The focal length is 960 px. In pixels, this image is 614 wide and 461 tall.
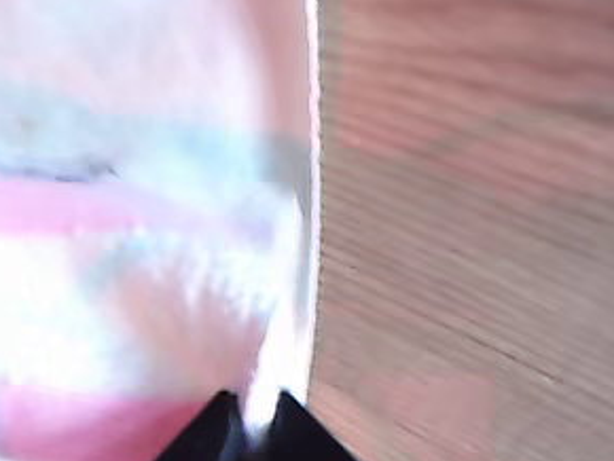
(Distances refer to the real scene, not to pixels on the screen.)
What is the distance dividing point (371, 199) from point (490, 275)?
3.4cm

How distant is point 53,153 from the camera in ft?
0.814

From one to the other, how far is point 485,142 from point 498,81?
15mm

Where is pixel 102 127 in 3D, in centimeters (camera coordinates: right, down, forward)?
(-5.3, -2.7, 24.6)

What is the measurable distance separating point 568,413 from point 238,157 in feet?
0.336

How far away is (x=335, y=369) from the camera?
0.799 feet

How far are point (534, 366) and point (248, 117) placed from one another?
93 mm

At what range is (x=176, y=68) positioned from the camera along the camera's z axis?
243 millimetres

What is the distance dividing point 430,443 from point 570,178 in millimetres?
73

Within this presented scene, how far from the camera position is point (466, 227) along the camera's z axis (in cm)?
23.8

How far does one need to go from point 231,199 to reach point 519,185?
7.1cm

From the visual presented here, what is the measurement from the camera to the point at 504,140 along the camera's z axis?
23.6 centimetres

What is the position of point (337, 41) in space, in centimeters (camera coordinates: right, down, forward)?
(0.8, -4.7, 23.9)

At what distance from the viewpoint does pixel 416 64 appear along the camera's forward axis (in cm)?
23.7

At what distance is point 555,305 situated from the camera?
23.7cm

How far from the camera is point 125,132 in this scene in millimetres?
245

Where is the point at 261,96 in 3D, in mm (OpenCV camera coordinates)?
(-11, -34, 241)

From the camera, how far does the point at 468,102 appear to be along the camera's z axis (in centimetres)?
23.7
